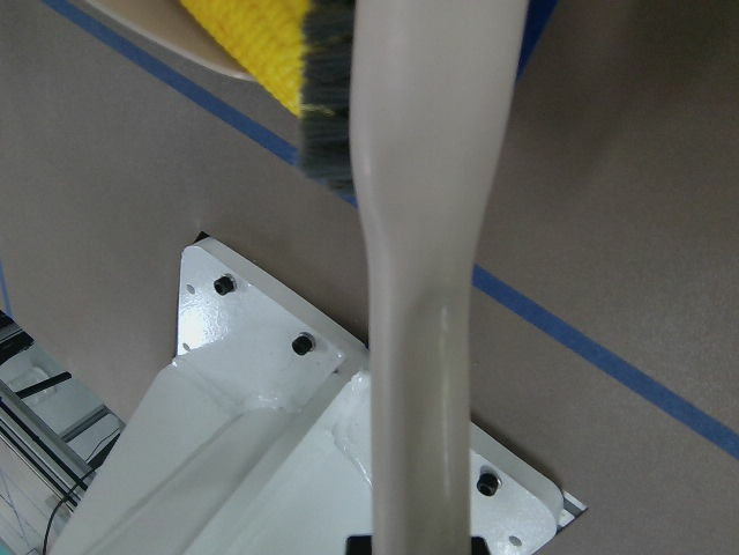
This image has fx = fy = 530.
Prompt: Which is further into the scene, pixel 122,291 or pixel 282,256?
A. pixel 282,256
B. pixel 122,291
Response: B

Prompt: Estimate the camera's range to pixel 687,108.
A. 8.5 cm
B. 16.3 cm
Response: B

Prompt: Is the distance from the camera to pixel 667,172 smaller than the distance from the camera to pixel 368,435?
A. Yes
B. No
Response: A

